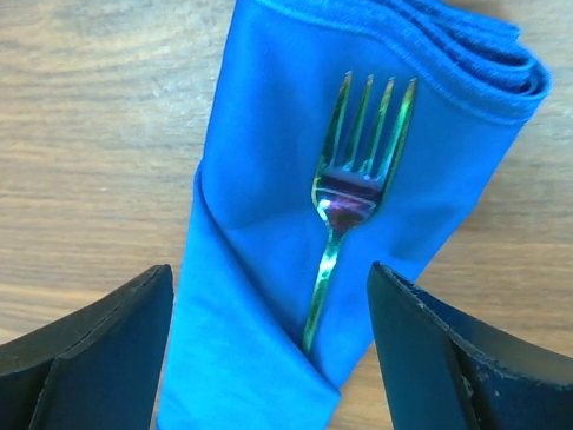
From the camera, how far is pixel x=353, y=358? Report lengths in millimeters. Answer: ~194 mm.
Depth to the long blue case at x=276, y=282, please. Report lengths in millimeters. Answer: ~177 mm.
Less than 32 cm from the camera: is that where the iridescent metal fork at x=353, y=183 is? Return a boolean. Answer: True
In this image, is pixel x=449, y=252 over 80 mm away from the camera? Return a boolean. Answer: True
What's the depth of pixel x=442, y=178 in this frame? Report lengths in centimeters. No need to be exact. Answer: ~13 cm.
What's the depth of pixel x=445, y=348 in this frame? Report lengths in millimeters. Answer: ~86 mm.
